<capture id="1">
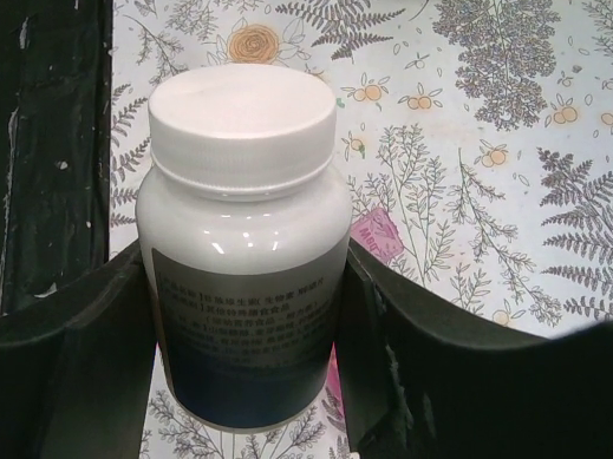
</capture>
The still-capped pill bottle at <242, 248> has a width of 5 cm.
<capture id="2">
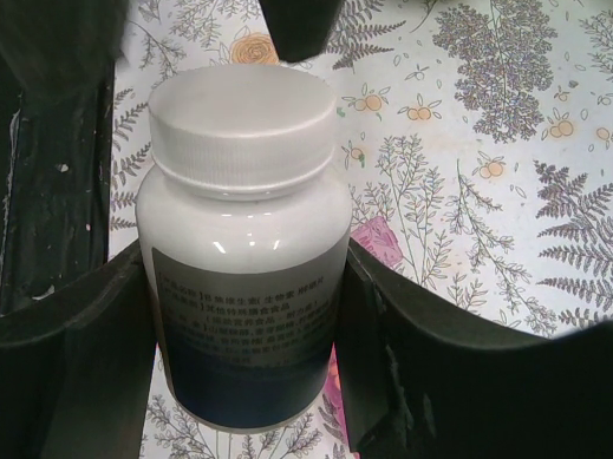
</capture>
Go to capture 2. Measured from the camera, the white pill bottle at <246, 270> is 9 cm away.
